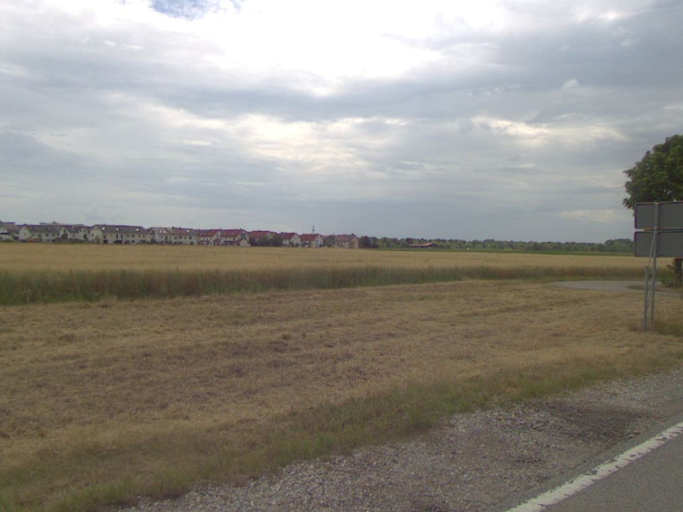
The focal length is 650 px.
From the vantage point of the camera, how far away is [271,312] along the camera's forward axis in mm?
16154

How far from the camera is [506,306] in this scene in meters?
19.9

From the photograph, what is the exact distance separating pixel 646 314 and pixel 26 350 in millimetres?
15661

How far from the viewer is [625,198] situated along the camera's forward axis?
38804 millimetres

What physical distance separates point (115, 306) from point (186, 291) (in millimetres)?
5655

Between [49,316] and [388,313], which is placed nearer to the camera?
[49,316]

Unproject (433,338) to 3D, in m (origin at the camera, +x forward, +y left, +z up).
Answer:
(12.76, -1.75, -1.54)

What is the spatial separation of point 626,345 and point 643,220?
488cm

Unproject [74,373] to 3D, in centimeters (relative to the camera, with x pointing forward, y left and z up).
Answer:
(815, 342, -145)

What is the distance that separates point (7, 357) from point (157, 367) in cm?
250

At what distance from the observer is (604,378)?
831 centimetres

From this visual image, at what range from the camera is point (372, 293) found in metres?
23.6

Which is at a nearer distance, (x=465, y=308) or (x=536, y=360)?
(x=536, y=360)

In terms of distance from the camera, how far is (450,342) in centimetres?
1224

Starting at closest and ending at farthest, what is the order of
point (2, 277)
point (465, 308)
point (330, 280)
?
point (2, 277), point (465, 308), point (330, 280)

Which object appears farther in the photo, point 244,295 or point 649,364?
point 244,295

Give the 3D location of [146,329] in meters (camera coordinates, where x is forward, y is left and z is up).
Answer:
(12.61, 3.84, -1.40)

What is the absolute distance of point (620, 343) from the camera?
12.4 metres

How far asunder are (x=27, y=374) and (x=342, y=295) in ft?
49.3

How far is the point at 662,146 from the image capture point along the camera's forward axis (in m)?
38.7

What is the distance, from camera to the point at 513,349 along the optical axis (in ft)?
37.6

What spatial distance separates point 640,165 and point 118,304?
3164cm

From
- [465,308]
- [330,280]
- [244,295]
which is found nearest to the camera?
[465,308]
